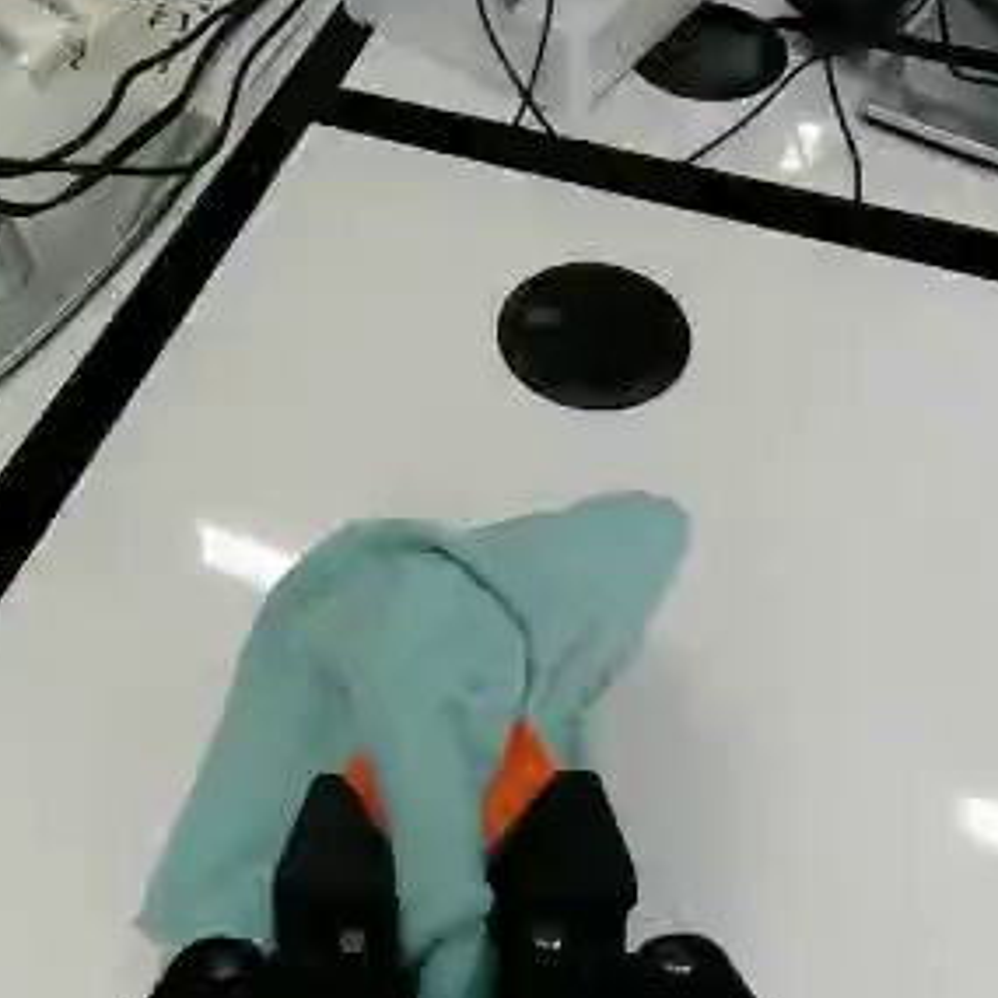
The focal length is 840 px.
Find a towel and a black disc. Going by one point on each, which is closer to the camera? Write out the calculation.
Towel: at (414, 646), depth ≈ 14.7 cm
Black disc: at (597, 337), depth ≈ 38.7 cm
Depths: 14.7 < 38.7
Closer: towel
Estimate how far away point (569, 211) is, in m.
0.423
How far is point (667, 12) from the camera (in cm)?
45.5
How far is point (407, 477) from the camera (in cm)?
35.6
